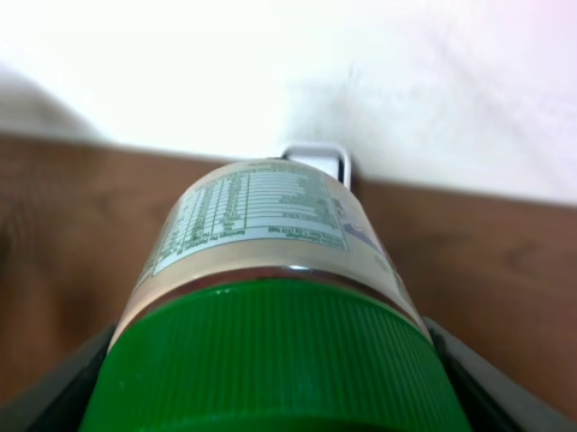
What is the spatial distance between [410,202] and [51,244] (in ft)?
1.562

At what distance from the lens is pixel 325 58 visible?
39.9 centimetres

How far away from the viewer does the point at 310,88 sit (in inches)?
17.06

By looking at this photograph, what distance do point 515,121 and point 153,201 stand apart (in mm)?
445

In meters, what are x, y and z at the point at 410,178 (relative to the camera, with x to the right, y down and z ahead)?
(0.160, -0.050, 0.526)

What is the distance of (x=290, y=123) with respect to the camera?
482 mm

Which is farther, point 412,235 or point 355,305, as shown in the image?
point 412,235

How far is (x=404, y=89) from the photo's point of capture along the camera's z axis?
414 millimetres

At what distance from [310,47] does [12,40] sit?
361 millimetres

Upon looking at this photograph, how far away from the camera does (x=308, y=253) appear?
0.070m

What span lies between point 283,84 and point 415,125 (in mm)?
157

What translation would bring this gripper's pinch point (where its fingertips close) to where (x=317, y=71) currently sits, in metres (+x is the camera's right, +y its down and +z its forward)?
(0.037, -0.188, 0.319)

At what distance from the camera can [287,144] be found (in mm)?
513

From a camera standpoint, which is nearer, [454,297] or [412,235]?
[454,297]

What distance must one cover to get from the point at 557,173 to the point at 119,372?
540 millimetres

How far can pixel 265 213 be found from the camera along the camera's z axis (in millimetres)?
80

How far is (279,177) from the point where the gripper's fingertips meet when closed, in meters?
0.044

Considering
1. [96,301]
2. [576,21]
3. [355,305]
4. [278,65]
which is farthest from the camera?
[96,301]

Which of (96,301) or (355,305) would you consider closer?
(355,305)

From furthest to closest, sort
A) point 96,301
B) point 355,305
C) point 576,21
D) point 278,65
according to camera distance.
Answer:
1. point 96,301
2. point 278,65
3. point 576,21
4. point 355,305

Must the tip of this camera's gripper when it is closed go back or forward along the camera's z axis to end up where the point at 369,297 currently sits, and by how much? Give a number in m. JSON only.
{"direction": "back", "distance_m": 0.028}

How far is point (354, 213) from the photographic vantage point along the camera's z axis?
0.309 feet

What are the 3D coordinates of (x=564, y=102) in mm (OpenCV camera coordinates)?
(269, -111, 394)

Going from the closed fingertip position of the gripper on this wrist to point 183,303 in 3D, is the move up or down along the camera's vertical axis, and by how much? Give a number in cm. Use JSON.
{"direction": "up", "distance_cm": 2.0}

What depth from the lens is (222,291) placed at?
0.205 feet

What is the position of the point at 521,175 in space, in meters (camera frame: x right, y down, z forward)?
(0.281, -0.049, 0.487)

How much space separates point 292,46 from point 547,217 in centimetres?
38.5
